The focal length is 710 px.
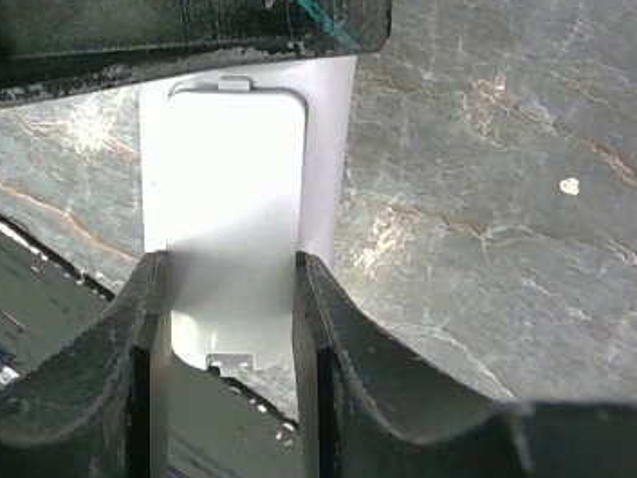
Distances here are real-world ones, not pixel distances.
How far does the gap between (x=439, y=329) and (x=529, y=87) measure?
3.98 inches

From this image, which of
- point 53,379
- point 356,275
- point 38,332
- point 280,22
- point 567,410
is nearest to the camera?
point 567,410

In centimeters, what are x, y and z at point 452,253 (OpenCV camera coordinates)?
(5.1, 0.5, 28.1)

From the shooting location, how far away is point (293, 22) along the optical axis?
0.387 feet

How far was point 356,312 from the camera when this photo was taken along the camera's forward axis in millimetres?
111

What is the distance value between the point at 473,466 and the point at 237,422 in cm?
28.7

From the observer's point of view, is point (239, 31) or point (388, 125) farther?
point (388, 125)

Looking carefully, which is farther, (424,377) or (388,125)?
(388,125)

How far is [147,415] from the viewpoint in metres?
0.09

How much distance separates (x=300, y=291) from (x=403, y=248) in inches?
6.54

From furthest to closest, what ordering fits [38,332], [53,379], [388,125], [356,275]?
[38,332], [356,275], [388,125], [53,379]

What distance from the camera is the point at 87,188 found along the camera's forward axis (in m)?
0.29

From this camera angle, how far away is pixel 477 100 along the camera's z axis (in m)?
0.26

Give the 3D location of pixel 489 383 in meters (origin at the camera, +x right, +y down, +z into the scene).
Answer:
(0.069, 0.058, 0.300)

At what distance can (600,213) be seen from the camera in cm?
26.9

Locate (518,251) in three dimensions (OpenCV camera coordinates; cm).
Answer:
(7.5, 0.4, 27.8)

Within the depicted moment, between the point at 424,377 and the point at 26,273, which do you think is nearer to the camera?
the point at 424,377

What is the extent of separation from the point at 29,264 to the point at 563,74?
0.23 m

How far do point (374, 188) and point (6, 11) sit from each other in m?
0.18

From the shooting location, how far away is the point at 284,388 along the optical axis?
1.028 feet

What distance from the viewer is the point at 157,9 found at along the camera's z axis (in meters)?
0.12

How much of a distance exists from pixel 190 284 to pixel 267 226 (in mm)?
22

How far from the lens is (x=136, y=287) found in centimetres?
12.0
